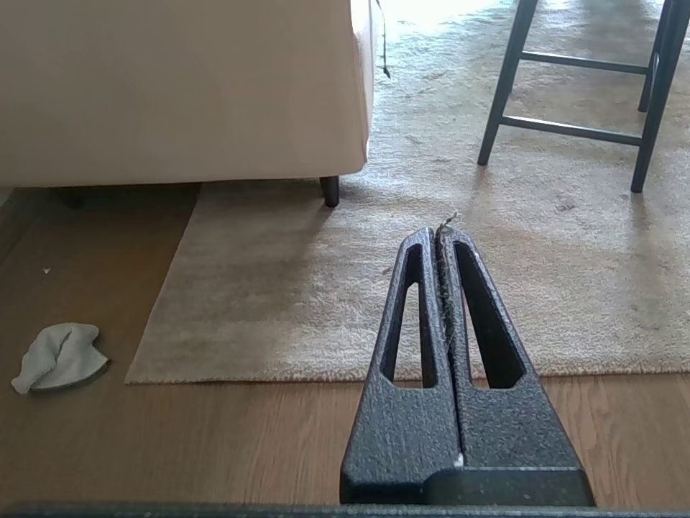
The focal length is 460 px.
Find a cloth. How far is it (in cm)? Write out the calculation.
Location: (59, 356)
Edge pixels: (46, 327), (63, 387)
Span in the image = sqrt((63 - 46)^2 + (387 - 327)^2) = 62 px
Real span: about 11.6 cm
Depth = focal length * real span / span in the image = 460 * 11.6 / 62 = 86.1 cm
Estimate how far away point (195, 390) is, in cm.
82.5
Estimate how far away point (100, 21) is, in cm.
71.8
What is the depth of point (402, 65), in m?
1.52
